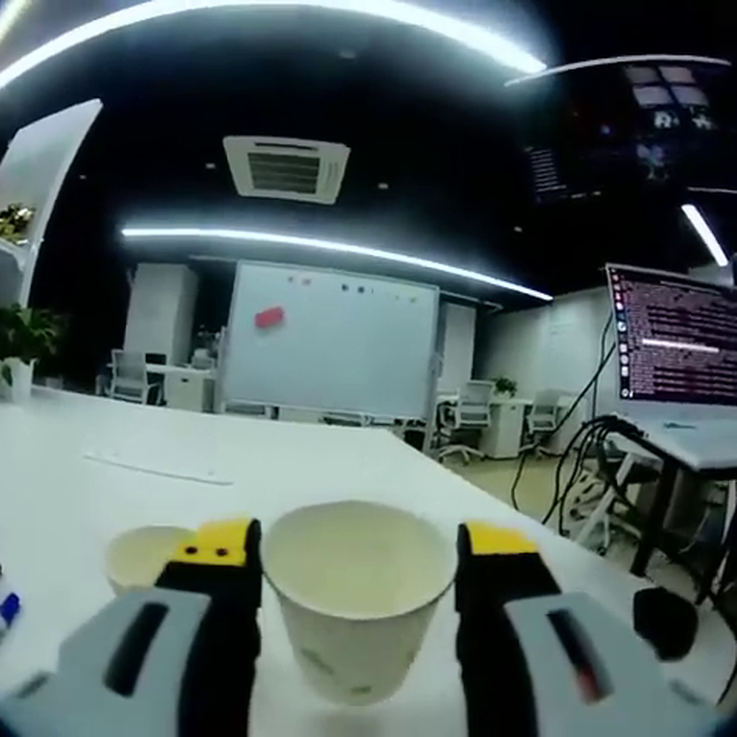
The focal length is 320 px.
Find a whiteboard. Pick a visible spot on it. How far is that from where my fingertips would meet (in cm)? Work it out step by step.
Where the fingertips would meet: pixel (388, 501), depth ≈ 12.8 cm
Whiteboard: pixel (352, 344), depth ≈ 134.0 cm
Forward = object depth - fingertip depth = 134.0 - 12.8 = 121.2 cm
Right of the fingertips ≈ -4.8 cm
Down from the fingertips ≈ -15.7 cm
Distance = √(forward² + right² + down²) = √(121.2² + (-4.8)² + (-15.7)²) = 122.3 cm
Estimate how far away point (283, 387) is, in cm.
129.1
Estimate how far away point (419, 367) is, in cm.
138.8
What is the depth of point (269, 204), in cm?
313.8
